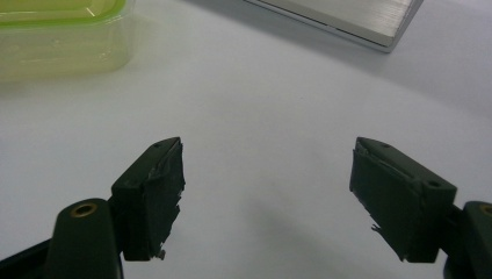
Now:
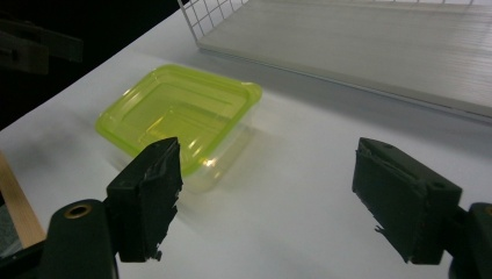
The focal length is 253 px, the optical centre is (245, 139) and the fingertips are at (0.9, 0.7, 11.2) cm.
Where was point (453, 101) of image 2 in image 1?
[331, 19]
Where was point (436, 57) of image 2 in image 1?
out of view
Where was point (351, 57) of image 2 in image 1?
out of view
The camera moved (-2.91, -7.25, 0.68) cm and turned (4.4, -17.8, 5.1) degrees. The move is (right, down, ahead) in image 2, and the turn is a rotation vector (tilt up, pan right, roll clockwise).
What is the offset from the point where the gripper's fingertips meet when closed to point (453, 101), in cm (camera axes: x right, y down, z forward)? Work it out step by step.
In image 1: (331, 19)
Lens distortion: small
Without the rotation = (331, 19) rotated by (-4.4, 17.8, -5.1) degrees = (414, 13)
Shift in y = 13 - 101 = -88 px
Pixels from centre = 13 - 139 = -126 px
Depth = (focal length * move down - pixels from centre * move ahead) / shift = (253 * (-7.25) - (-126) * 0.68) / (-88) = (-1834.25 - (-85.68)) / (-88) = -1748.57 / (-88) = 19.9 cm
Right of the camera = (x - centre x) * depth / focal length = (453 - 245) * 19.9 / 253 = 16.4 cm
Down from the camera = (y - centre y) * depth / focal length = (101 - 139) * 19.9 / 253 = -3.0 cm
Offset = (right, down, depth) - fingertips = (16.4, -3.0, 19.9) - (0.9, 0.7, 11.2) = (15.5, -3.7, 8.7) cm
If I closed now, would that point be between the fingertips? no
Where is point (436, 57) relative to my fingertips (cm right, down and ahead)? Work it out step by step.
In image 1: out of view, so can't triangulate
Estimated depth: about 24.1 cm
Right of the camera: about 18.4 cm
Down from the camera: about -7.9 cm
Offset = (right, down, depth) - fingertips = (18.4, -7.9, 24.1) - (0.9, 0.7, 11.2) = (17.5, -8.6, 12.9) cm
If I closed now, would that point be between the fingertips? no
